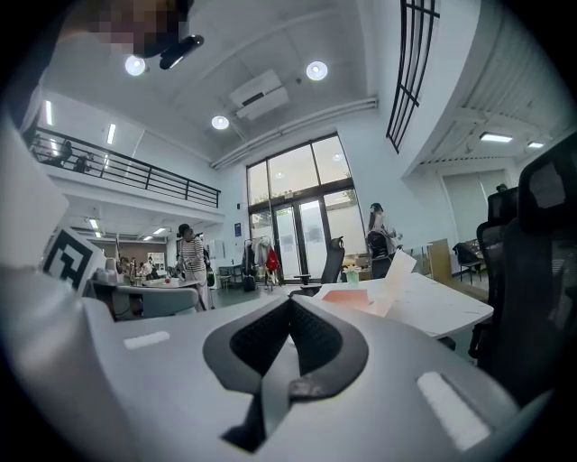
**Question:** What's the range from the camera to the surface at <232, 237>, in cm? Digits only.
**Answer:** 437

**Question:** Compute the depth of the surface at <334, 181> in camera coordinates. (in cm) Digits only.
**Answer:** 350

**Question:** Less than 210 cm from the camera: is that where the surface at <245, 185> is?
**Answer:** Nope.

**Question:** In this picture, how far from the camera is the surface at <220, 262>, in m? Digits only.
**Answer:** 4.25

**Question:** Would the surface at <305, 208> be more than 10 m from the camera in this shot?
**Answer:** Nope.

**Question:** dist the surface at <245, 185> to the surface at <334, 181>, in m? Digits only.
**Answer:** 3.07

